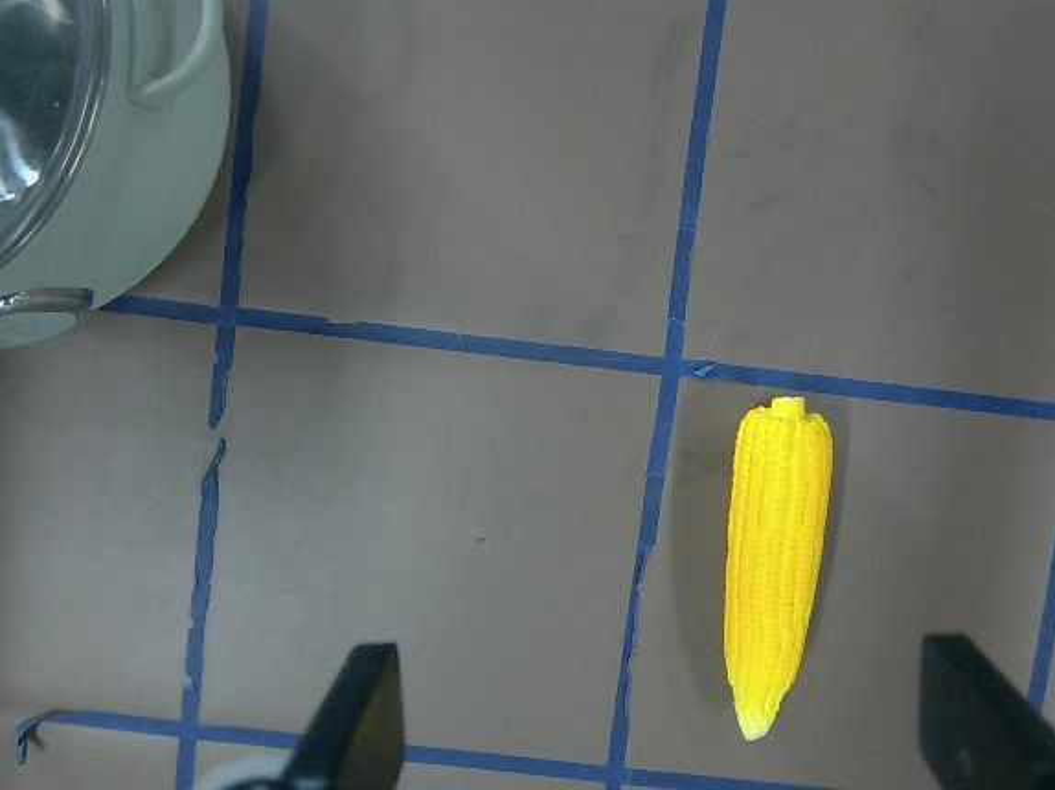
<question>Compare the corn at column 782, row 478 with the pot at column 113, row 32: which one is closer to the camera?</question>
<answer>the pot</answer>
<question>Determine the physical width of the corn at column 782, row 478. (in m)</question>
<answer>approx. 0.047 m</answer>
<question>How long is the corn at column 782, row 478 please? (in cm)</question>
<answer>approx. 18.5 cm</answer>
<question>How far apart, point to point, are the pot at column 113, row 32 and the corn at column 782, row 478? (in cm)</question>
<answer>approx. 35.3 cm</answer>
